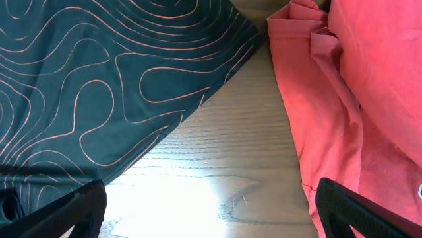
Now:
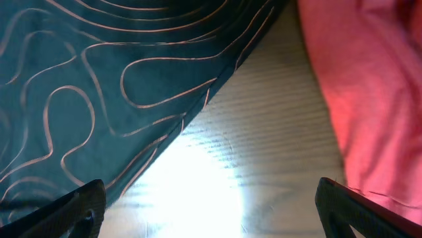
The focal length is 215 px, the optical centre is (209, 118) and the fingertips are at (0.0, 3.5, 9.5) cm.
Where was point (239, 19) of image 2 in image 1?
[230, 49]
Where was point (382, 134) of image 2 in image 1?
[326, 143]
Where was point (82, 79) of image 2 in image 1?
[110, 76]
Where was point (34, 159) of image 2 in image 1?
[57, 135]
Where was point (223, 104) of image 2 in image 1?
[212, 107]
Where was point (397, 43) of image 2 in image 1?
[333, 78]
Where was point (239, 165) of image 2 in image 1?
[220, 158]
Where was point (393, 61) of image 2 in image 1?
[332, 91]
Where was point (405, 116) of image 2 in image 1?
[342, 131]
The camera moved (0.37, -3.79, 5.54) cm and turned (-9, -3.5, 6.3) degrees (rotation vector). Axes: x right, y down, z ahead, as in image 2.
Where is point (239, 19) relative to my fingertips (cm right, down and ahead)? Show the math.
In image 1: (230, 49)
Lens distortion: small
Corrected for the turn = (230, 49) rotated by (9, 3.5, -6.3) degrees = (235, 6)
Shift in y = 6 - 19 = -13 px
Pixels from centre = 6 - 118 = -112 px
Depth = (focal length · move down - pixels from centre · move ahead) / shift = (215 · (-3.79) - (-112) · 5.54) / (-13) = (-814.85 - (-620.48)) / (-13) = -194.37 / (-13) = 15.0 cm
Right of the camera = (x - centre x) · depth / focal length = (239 - 209) · 15.0 / 215 = 2.1 cm
Down from the camera = (y - centre y) · depth / focal length = (19 - 118) · 15.0 / 215 = -6.9 cm
From the fingertips = (right, down, depth) - fingertips = (2.1, -6.9, 15.0) - (0.0, 3.5, 9.5) = (2.1, -10.4, 5.5) cm
Would the fingertips close on that exact spot? no
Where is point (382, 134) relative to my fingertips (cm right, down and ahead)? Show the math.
In image 1: (326, 143)
Lens distortion: small
Corrected for the turn = (326, 143) rotated by (9, 3.5, -6.3) degrees = (344, 95)
Shift in y = 95 - 134 = -39 px
Pixels from centre = 95 - 118 = -23 px
Depth = (focal length · move down - pixels from centre · move ahead) / shift = (215 · (-3.79) - (-23) · 5.54) / (-39) = (-814.85 - (-127.42)) / (-39) = -687.43 / (-39) = 17.6 cm
Right of the camera ≈ 14.4 cm
Down from the camera ≈ 1.4 cm
From the fingertips = (right, down, depth) - fingertips = (14.4, 1.4, 17.6) - (0.0, 3.5, 9.5) = (14.4, -2.1, 8.1) cm
Would the fingertips close on that exact spot? no
